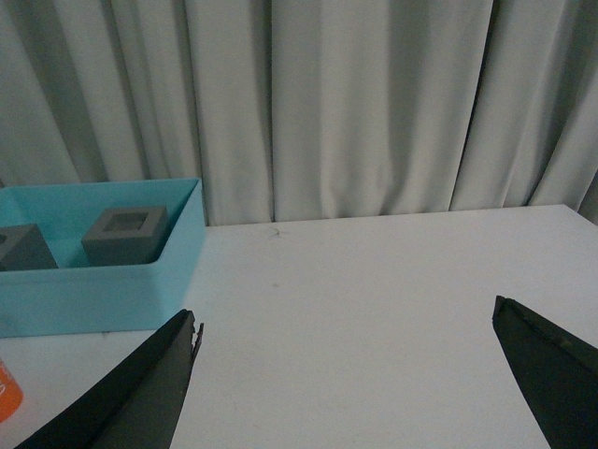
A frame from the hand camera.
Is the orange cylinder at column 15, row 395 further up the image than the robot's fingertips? No.
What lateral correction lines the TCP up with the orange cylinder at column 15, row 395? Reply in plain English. The left/right gap between the gripper fingers and the orange cylinder at column 15, row 395 measures 0.289 m left.
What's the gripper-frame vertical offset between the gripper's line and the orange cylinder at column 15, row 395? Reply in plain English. According to the wrist camera, the orange cylinder at column 15, row 395 sits relative to the claw's center line at 0.254 m down.
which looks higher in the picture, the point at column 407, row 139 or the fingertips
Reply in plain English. In the picture, the point at column 407, row 139 appears higher than the fingertips.
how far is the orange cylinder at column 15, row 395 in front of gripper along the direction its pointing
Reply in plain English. Depth-wise, along the approach, the orange cylinder at column 15, row 395 lies in front of the fingers by 0.156 m.
